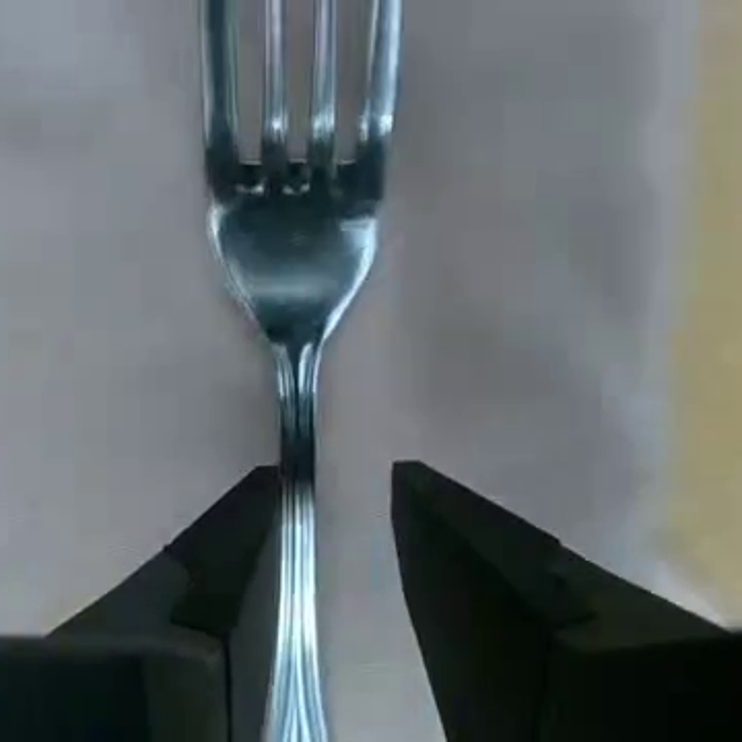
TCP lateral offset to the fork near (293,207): Left 8 mm
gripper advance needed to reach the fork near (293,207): 13 mm
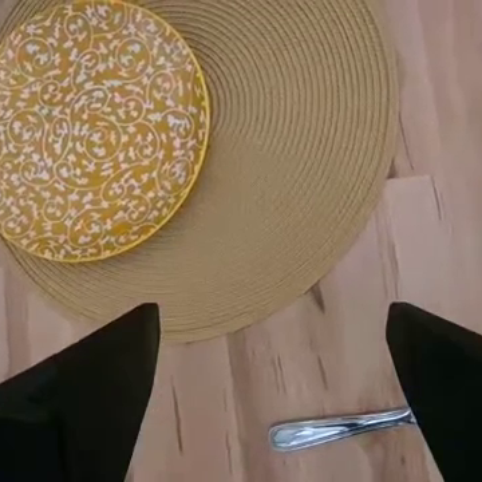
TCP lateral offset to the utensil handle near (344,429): Right 71 mm
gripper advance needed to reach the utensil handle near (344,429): 153 mm
